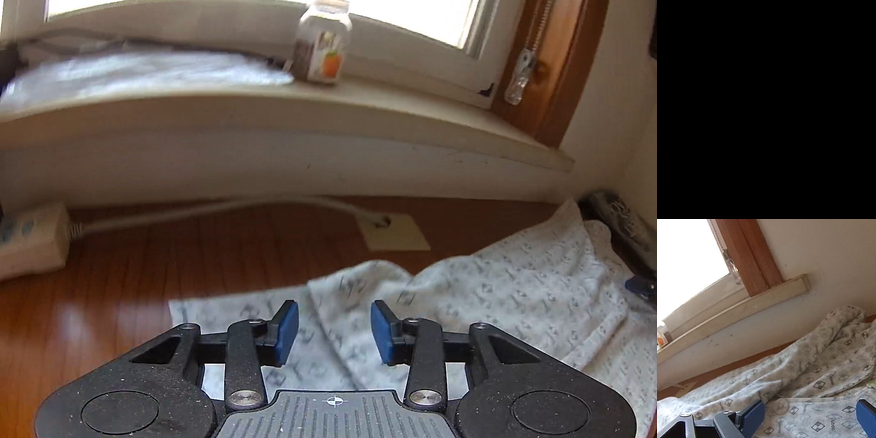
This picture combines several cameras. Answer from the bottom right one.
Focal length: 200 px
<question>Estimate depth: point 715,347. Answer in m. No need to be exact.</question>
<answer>0.45 metres</answer>
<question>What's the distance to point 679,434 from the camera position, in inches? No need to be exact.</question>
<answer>3 inches</answer>
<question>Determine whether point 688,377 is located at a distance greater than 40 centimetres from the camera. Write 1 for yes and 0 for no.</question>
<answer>1</answer>
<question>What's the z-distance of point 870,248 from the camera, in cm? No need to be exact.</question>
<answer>29 centimetres</answer>
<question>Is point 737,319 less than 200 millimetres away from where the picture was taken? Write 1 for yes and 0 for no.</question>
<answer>0</answer>
